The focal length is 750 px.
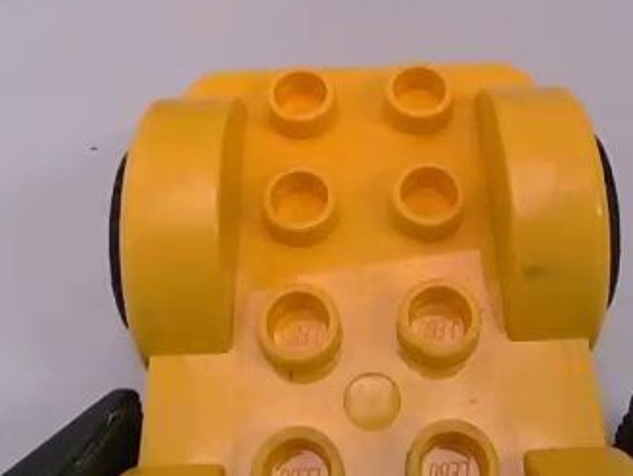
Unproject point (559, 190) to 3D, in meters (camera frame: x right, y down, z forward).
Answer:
(0.028, -0.005, 0.083)

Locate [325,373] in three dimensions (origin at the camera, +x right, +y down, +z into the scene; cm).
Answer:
(0.1, 1.5, 8.7)

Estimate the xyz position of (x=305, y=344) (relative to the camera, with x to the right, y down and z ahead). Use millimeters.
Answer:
(-1, 12, 88)

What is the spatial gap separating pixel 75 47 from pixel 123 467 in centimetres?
8.7

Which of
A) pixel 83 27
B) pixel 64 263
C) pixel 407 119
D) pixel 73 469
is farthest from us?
pixel 83 27

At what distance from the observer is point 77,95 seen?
5.50 inches

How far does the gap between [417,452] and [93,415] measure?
0.036 metres

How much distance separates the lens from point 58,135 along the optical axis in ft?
0.447

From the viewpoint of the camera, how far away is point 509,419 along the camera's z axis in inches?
3.29

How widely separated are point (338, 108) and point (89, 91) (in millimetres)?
59

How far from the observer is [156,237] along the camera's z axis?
0.086 metres

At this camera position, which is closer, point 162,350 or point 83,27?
point 162,350

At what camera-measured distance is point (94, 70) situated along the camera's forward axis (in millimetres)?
142

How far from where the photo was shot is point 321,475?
0.272 ft

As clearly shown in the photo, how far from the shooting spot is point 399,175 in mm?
93

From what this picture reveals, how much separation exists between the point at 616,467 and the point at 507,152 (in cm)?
3.5

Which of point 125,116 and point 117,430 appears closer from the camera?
point 117,430

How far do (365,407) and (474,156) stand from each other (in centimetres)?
3.5

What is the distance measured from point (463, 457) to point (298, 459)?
1.8 centimetres

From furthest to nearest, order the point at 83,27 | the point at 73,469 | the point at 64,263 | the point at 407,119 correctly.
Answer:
the point at 83,27, the point at 64,263, the point at 407,119, the point at 73,469

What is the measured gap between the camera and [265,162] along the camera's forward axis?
0.327ft

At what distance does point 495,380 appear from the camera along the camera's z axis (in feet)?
0.280
